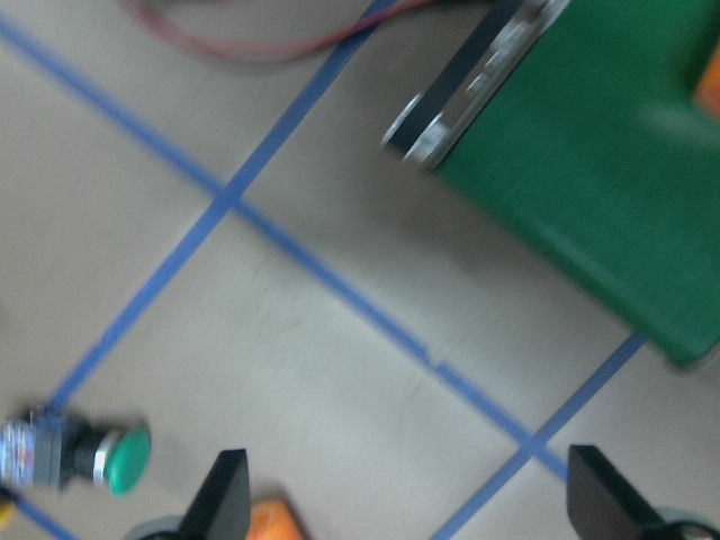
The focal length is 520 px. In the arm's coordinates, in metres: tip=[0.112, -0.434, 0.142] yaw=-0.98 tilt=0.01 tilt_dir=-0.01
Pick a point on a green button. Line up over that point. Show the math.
Green button: pixel (128, 458)
Spot straight below the gripper: (384, 341)
Error right in the image: about -0.146 m
Error up in the image: about -0.060 m
Image right, in the arm's axes = (cos(yaw), sin(yaw)) = (cos(-0.98), sin(-0.98)) = (0.557, -0.830)
Image up, in the arm's axes = (-sin(yaw), cos(yaw)) = (0.830, 0.557)
Move = error right * image right + error up * image up = -0.146 * (0.557, -0.830) + (-0.060) * (0.830, 0.557) = (-0.131, 0.088) m
Target = tip + move = (0.112, -0.434) + (-0.131, 0.088) = (-0.019, -0.346) m
Length of the move = sqrt((-0.131)^2 + 0.088^2) = 0.158 m
Lined up before moving (within 0.02 m)? 0.158 >= 0.02, so no
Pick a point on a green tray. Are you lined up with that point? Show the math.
Green tray: pixel (591, 154)
Spot straight below the gripper: (384, 341)
Error right in the image: about 0.089 m
Error up in the image: about 0.099 m
Image right, in the arm's axes = (cos(yaw), sin(yaw)) = (cos(-0.98), sin(-0.98)) = (0.557, -0.830)
Image up, in the arm's axes = (-sin(yaw), cos(yaw)) = (0.830, 0.557)
Move = error right * image right + error up * image up = 0.089 * (0.557, -0.830) + 0.099 * (0.830, 0.557) = (0.132, -0.019) m
Target = tip + move = (0.112, -0.434) + (0.132, -0.019) = (0.244, -0.453) m
Length of the move = sqrt(0.132^2 + (-0.019)^2) = 0.133 m
Lined up (within 0.02 m)? 0.133 >= 0.02, so no
